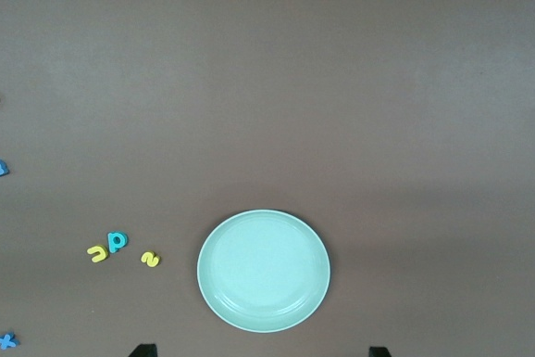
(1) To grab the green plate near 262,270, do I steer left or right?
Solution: left
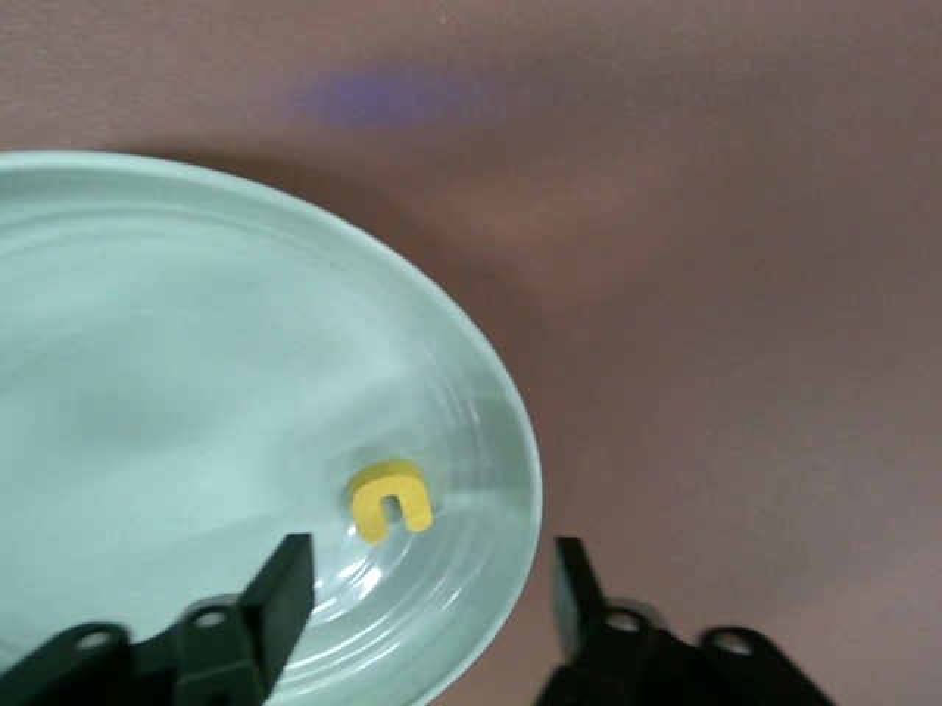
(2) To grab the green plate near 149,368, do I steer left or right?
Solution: left
